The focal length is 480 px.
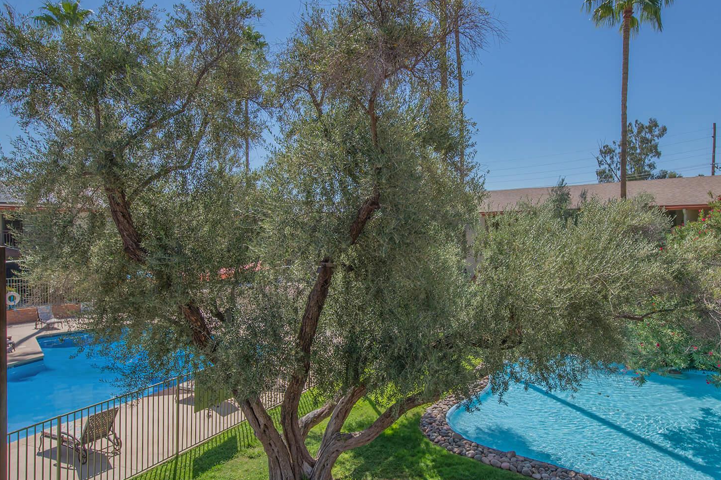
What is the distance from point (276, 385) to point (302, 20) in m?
4.55

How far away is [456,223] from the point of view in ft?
19.8

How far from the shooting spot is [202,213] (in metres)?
6.03

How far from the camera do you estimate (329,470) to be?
695 cm

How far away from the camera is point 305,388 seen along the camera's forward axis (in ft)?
26.9

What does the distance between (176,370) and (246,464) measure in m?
3.69

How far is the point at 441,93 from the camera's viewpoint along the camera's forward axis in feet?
20.4

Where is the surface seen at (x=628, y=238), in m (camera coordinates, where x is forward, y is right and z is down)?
(8.51, 5.01, -0.03)

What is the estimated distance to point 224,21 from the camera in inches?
245

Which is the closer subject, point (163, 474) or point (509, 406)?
point (163, 474)

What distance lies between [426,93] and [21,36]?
4.58 m

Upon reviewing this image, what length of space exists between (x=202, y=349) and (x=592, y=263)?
521 cm

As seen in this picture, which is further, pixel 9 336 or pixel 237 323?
pixel 9 336

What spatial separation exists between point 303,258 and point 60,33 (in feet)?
12.6

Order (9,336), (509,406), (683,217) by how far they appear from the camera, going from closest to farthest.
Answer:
(509,406) → (9,336) → (683,217)

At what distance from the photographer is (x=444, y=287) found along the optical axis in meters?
5.94

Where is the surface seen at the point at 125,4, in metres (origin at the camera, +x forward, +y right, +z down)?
(6.09, -2.77, -2.83)

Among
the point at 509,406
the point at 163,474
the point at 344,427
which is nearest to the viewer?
the point at 163,474

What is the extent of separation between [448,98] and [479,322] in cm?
295

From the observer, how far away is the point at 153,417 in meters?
9.46

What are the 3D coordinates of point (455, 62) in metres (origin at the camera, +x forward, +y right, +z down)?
(6.46, 1.32, -2.41)

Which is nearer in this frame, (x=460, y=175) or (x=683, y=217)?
(x=460, y=175)

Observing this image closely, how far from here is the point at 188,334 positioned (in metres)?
6.06
